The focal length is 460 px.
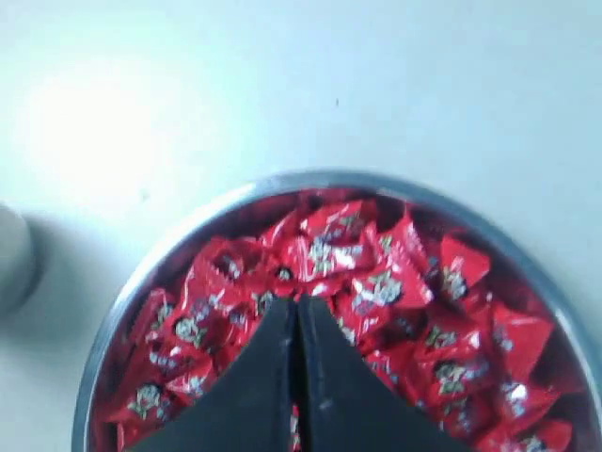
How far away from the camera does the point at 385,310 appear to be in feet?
0.643

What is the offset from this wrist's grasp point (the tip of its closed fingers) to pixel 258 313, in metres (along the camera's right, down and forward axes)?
(-0.018, 0.017, 0.094)

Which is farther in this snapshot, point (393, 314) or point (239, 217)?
point (239, 217)

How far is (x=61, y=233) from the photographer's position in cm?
27.7

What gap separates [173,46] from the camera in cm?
28.3

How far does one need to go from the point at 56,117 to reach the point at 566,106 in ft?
0.952

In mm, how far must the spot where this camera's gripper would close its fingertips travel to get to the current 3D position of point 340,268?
94

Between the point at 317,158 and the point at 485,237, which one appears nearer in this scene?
the point at 485,237

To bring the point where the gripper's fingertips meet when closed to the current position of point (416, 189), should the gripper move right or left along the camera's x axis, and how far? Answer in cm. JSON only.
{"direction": "right", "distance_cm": 5.3}

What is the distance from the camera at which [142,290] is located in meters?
0.227

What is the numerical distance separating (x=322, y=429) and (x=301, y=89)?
22.2cm

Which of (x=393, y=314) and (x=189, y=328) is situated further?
(x=189, y=328)

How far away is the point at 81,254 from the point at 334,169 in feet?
0.510

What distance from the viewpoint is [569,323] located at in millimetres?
187

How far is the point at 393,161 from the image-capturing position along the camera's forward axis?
0.813ft

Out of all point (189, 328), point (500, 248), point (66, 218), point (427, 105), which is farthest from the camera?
point (66, 218)

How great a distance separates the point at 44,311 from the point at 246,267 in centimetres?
13.3

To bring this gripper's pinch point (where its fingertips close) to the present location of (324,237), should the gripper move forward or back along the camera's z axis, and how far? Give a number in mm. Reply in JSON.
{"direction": "forward", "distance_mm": 102}

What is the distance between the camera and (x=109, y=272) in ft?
0.876

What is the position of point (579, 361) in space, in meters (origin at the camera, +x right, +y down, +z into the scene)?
(0.111, 0.061, 0.185)

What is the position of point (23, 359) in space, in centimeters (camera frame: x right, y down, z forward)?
(-15.8, 8.7, 26.7)

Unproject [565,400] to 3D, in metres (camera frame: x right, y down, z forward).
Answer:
(0.112, 0.082, 0.197)

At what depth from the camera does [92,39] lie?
11.64 inches

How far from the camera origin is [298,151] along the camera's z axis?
0.258 metres

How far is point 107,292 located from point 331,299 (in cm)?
13.2

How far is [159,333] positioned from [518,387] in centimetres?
16.7

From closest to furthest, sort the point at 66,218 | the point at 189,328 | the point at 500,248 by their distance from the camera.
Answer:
the point at 500,248, the point at 189,328, the point at 66,218
